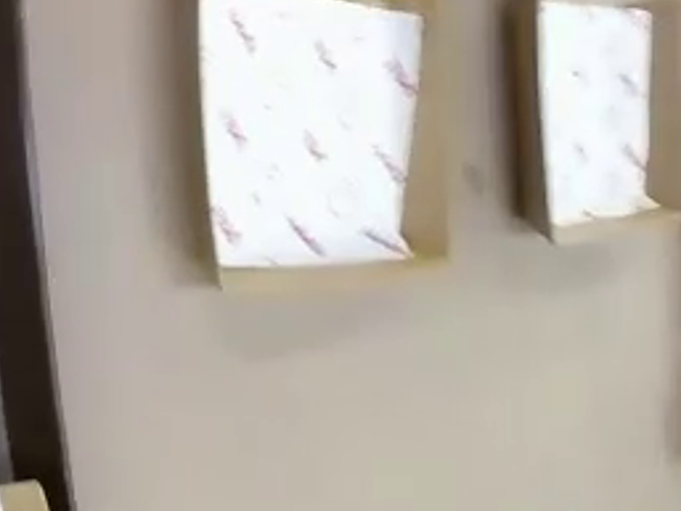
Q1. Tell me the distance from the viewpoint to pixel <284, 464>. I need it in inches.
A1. 18.5 inches

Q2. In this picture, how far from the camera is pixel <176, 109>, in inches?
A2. 16.4 inches

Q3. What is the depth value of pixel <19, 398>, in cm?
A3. 37.4 centimetres

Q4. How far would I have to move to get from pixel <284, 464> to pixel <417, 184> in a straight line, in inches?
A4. 6.2 inches

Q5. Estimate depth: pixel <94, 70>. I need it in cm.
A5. 39.1 centimetres

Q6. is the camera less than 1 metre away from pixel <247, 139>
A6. Yes

